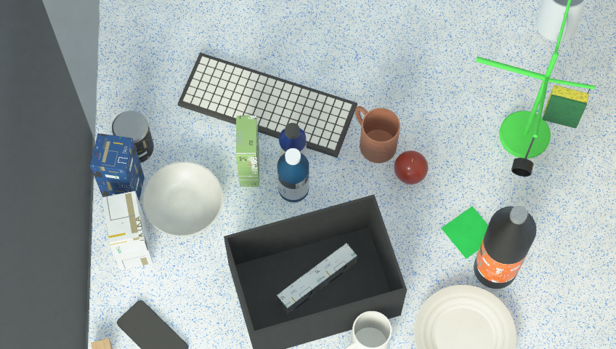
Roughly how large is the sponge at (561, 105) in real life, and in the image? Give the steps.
Physical size ≈ 7.2 cm
Edge pixels: (547, 102), (583, 111)
Size in the image = sqrt((583 - 547)^2 + (111 - 102)^2) = 37 px
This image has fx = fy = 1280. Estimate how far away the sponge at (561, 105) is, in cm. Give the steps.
Distance = focal length * physical size / size in the image = 1280 * 7.2 / 37 = 249.1 cm
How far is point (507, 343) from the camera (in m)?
2.498
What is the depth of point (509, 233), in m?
2.319
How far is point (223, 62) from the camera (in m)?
2.734
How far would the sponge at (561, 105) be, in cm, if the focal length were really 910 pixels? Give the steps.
Distance = focal length * physical size / size in the image = 910 * 7.2 / 37 = 177.1 cm
